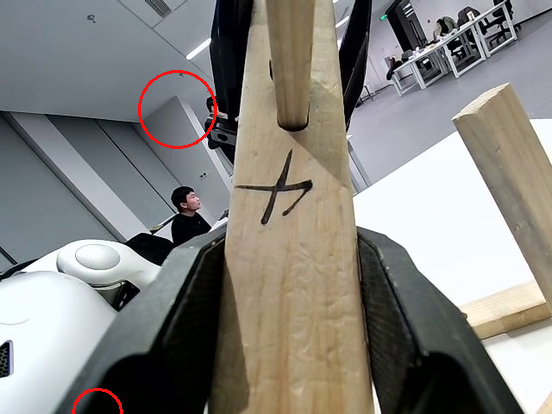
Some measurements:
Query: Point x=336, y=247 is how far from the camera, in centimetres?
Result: Point x=336, y=247 appears at a camera distance of 8.0 centimeters.
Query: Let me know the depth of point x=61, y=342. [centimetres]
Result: The depth of point x=61, y=342 is 19.2 centimeters.
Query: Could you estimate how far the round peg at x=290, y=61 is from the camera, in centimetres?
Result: The round peg at x=290, y=61 lies at roughly 7.8 centimeters from the camera.
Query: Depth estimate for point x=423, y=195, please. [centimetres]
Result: The picture puts point x=423, y=195 at a depth of 59.7 centimeters.
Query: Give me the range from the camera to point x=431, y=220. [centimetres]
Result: Point x=431, y=220 lies at roughly 50.3 centimeters from the camera.
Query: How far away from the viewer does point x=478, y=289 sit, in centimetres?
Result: From the viewpoint of this photo, point x=478, y=289 is 32.9 centimeters away.
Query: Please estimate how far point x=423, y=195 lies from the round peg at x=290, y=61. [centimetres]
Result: Taking depth into account, point x=423, y=195 and the round peg at x=290, y=61 are 60.7 centimeters apart.
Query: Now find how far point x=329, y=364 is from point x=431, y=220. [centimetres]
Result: distance from point x=431, y=220 to point x=329, y=364 is roughly 51.3 centimeters
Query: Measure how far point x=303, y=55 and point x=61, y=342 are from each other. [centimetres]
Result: Point x=61, y=342 lies at a distance from point x=303, y=55 of about 24.7 centimeters.
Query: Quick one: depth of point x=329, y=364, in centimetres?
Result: Measured from the camera, point x=329, y=364 is 6.8 centimeters away.
